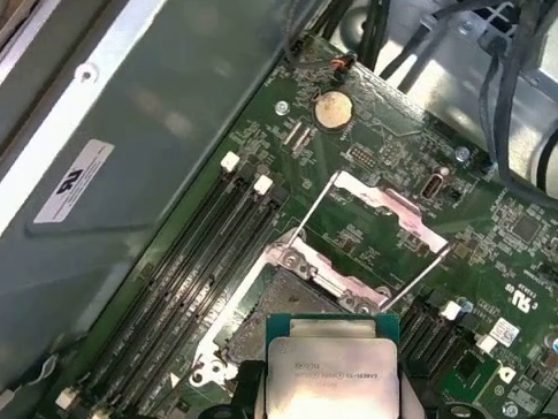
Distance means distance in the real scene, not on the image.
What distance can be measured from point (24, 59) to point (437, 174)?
18.8 centimetres

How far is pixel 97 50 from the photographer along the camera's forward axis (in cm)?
10.2

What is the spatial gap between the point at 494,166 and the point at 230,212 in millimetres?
144

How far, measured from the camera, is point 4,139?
10.2cm

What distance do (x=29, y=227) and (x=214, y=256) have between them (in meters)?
0.120

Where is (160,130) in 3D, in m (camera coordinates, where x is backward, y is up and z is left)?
(-0.173, 0.029, 0.044)

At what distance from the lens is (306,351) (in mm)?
151

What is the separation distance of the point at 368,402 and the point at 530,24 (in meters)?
0.154

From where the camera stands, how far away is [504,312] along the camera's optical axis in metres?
0.240

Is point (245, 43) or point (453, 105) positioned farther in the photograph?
point (453, 105)

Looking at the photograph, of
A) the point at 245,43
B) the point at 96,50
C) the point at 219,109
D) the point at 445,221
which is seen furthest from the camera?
the point at 445,221

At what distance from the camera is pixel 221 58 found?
0.179m

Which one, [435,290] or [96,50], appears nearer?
[96,50]

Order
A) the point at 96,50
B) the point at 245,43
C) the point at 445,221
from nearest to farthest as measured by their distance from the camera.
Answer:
1. the point at 96,50
2. the point at 245,43
3. the point at 445,221

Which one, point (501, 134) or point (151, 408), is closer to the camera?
point (501, 134)

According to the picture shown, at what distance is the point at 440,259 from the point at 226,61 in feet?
0.490

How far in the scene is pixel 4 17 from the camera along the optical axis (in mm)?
273

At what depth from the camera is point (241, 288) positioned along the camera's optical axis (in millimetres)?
248

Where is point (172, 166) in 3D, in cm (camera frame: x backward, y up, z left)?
(-21.3, 2.0, 4.9)

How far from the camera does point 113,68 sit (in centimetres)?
10.2

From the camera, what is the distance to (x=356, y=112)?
245 mm

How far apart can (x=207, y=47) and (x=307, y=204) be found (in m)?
0.112

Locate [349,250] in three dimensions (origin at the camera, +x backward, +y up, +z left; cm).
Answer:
(-24.5, -2.2, -3.8)
